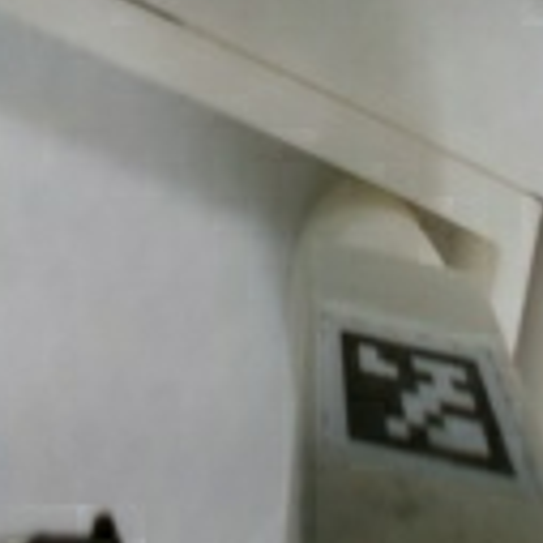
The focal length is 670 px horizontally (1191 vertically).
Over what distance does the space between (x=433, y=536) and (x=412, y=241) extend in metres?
0.06

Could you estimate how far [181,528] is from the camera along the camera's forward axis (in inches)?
6.23

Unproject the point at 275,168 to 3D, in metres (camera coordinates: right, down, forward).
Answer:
(0.001, -0.013, 0.148)

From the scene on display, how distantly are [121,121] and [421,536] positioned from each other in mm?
96

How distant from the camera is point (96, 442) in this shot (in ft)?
0.51

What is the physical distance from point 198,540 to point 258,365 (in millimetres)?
27

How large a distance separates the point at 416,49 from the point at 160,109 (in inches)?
2.23

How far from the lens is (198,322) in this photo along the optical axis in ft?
0.50

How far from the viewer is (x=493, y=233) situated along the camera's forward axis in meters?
0.12

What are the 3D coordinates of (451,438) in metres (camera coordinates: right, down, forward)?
(0.022, 0.012, 0.081)

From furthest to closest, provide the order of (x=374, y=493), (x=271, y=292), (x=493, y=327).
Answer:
(x=271, y=292) > (x=493, y=327) > (x=374, y=493)

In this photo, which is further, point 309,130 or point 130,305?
point 130,305

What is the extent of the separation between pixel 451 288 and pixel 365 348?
27mm

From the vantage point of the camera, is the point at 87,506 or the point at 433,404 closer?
the point at 433,404

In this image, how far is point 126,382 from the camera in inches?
6.04

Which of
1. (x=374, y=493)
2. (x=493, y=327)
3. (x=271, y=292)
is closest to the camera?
(x=374, y=493)

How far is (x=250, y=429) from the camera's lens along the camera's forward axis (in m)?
0.15

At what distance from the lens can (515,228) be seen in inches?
4.79

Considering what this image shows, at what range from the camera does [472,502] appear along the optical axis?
0.07 meters

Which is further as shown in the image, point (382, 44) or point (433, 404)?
point (382, 44)

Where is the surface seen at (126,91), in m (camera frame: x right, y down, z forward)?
(-0.030, -0.021, 0.145)

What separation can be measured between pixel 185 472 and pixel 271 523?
0.067 ft

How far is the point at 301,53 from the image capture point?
0.12 m
